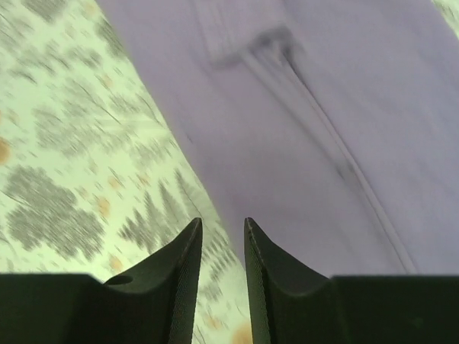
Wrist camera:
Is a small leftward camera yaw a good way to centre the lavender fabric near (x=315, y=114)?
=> no
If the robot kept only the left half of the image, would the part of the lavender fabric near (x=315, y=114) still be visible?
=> no
